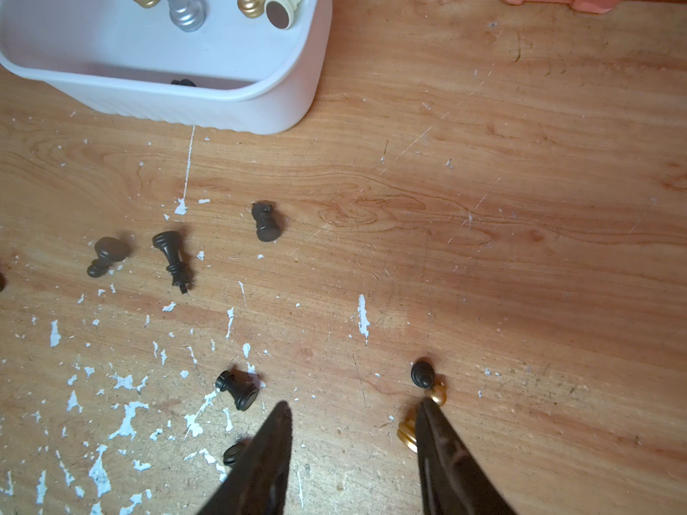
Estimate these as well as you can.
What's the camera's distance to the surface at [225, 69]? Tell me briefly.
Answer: I'd say 0.261 m.
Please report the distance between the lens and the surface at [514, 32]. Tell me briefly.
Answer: I'd estimate 0.229 m.
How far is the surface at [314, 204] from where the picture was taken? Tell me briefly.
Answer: That's 0.233 m.
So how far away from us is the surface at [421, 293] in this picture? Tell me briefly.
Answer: I'd estimate 0.210 m.
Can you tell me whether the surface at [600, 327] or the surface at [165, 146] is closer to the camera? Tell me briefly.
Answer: The surface at [600, 327] is closer.
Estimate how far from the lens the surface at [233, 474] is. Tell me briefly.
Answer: About 0.069 m from the camera.
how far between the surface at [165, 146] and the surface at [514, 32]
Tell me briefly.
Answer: About 0.312 m apart.
